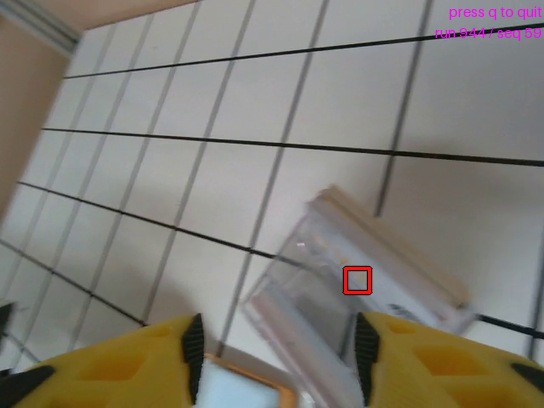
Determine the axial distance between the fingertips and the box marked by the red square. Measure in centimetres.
Approx. 8.0 centimeters.

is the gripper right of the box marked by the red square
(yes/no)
no

